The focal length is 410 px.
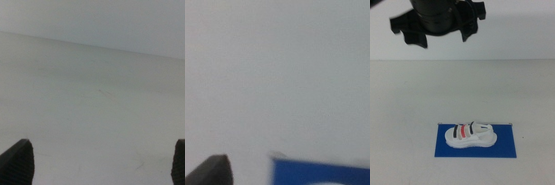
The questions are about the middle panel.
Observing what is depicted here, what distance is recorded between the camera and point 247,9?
0.431 metres

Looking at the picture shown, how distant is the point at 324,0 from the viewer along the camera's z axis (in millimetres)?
436

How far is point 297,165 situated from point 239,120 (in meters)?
0.071

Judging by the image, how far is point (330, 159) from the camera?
39.5 centimetres

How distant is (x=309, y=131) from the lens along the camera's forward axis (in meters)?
0.402

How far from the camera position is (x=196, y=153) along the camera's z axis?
39.7 centimetres

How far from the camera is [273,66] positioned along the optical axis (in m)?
0.416

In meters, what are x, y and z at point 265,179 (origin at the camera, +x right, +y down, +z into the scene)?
(-0.011, 0.080, 0.391)

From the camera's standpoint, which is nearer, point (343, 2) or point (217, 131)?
point (217, 131)

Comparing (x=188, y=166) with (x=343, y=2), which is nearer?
(x=188, y=166)

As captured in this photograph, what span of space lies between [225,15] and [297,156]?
160 millimetres

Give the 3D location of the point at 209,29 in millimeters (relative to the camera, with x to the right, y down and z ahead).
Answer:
(-67, -63, 424)

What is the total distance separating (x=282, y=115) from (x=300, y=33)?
0.088 metres

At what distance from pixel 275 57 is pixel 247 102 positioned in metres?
0.054

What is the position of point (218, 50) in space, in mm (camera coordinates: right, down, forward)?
(-57, -42, 419)

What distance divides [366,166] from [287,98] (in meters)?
0.102

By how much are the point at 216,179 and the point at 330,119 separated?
0.304 m

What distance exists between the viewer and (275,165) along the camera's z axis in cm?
39.4

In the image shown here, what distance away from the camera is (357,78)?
0.415m

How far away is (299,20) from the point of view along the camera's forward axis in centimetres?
42.9
